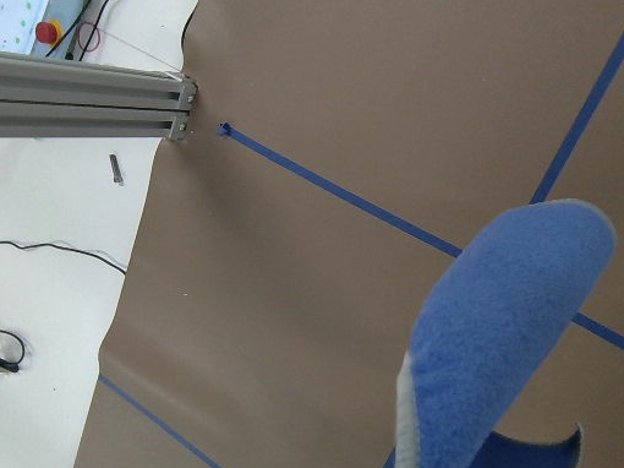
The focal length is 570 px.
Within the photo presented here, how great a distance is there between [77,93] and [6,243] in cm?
62.0

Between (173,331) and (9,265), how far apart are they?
1.566ft

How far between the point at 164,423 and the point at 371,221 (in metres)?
0.408

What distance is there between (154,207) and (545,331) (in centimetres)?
54.3

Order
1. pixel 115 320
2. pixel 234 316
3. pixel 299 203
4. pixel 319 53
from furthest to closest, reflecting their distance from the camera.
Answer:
pixel 115 320 → pixel 234 316 → pixel 299 203 → pixel 319 53

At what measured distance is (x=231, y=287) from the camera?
2.151ft

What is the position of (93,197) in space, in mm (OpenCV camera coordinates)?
(-336, -55, 890)

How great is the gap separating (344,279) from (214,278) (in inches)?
6.60

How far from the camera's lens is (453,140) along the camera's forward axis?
51.1cm

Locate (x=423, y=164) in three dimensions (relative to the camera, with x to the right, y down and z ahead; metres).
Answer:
(0.105, -0.065, 0.527)

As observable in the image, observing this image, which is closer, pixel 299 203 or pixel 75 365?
pixel 299 203

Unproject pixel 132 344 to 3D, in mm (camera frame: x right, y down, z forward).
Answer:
(-235, 146, 748)

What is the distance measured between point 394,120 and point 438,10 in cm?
10.1

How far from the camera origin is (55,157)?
3.005 feet

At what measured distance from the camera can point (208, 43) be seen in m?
0.617

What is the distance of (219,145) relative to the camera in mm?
631

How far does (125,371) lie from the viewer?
0.762 m

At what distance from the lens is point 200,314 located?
685 mm

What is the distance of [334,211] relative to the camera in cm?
57.8

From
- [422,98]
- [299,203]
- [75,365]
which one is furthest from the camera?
[75,365]

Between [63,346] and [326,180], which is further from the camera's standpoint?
[63,346]

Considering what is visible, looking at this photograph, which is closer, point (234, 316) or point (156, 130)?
point (156, 130)

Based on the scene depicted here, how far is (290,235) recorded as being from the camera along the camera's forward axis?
1.993ft
